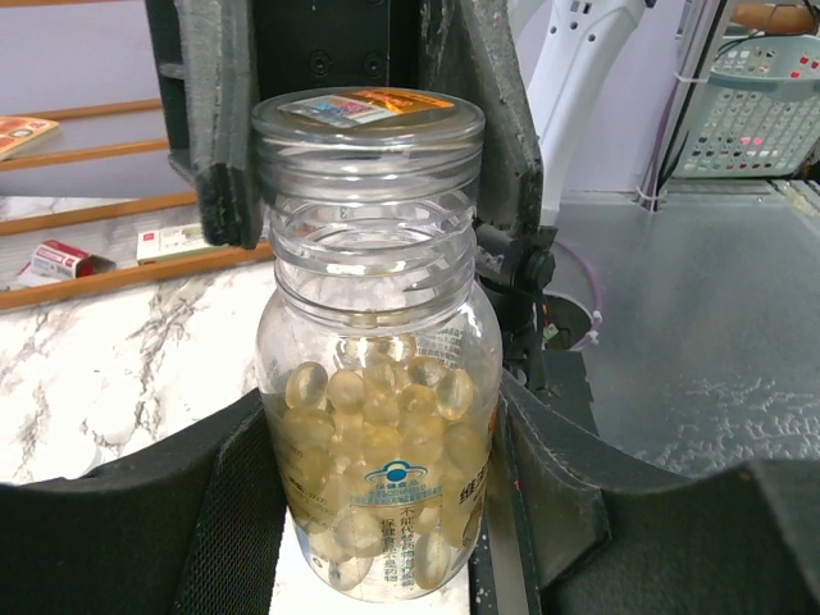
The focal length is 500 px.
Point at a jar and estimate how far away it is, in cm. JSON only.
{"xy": [379, 336], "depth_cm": 9.0}
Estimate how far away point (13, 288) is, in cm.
59.5
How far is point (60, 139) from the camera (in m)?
0.568
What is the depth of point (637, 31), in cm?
62.9
